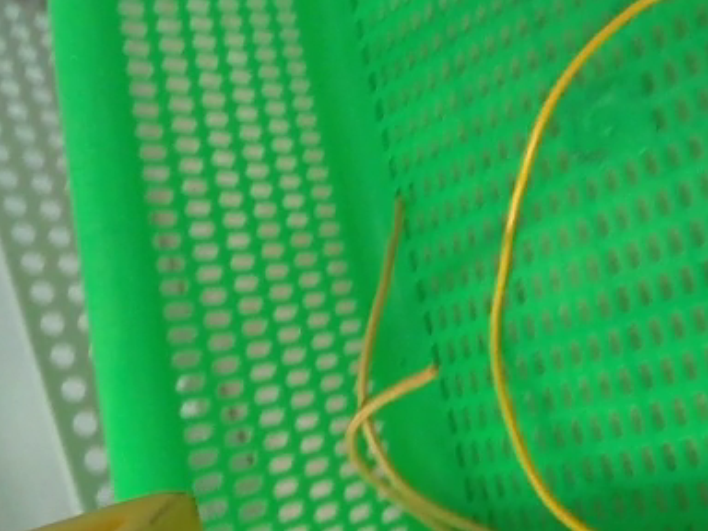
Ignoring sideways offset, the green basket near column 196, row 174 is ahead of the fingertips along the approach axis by 6.0in.
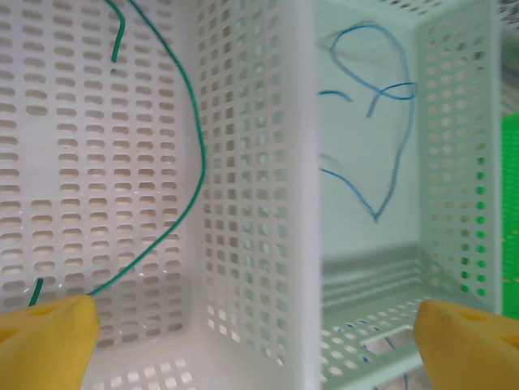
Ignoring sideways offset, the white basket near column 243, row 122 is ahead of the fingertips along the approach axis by 4.9in.
